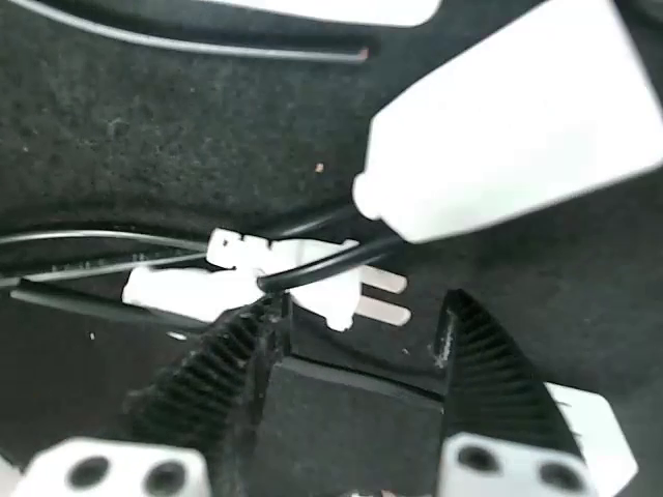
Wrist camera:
The photo places the black cloth at [123, 135] at a depth of 4.3 inches.
Along the camera's viewing axis, the white outlet socket at [519, 135] is 3.1 inches out.
The spot at pixel [40, 276] sits 5.3 inches from the camera.
Measured from the camera, the white two-prong plug at [326, 299] is 5.0 inches away.
